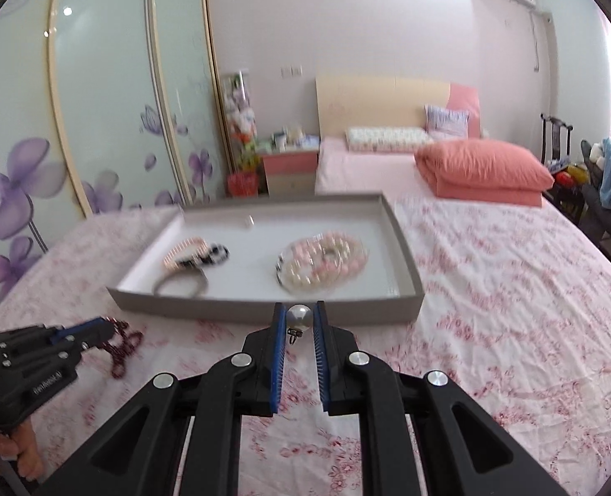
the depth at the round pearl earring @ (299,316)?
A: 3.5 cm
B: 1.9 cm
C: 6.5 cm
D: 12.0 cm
D
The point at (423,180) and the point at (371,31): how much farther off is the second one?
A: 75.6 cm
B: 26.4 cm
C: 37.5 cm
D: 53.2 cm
B
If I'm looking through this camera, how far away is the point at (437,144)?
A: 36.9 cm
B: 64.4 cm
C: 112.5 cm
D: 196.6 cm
C
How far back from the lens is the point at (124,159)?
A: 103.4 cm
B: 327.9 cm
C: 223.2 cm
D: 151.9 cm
A
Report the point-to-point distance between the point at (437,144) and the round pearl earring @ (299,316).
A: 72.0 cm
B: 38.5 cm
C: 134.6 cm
C
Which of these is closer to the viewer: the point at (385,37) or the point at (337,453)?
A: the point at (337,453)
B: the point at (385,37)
A
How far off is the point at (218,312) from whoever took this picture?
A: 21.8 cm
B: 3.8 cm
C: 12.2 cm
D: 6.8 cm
A
